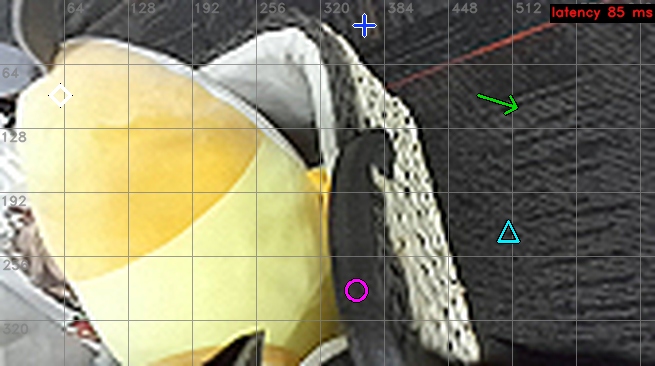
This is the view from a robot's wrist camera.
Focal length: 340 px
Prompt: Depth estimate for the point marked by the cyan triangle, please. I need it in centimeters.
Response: 27.0 cm

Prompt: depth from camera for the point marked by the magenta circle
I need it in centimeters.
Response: 9.9 cm

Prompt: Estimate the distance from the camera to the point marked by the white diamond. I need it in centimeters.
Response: 14.4 cm

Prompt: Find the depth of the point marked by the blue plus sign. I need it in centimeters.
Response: 34.4 cm

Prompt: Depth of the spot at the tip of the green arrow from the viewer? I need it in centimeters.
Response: 27.4 cm

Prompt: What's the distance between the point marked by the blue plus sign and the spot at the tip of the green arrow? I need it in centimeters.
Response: 16.6 cm

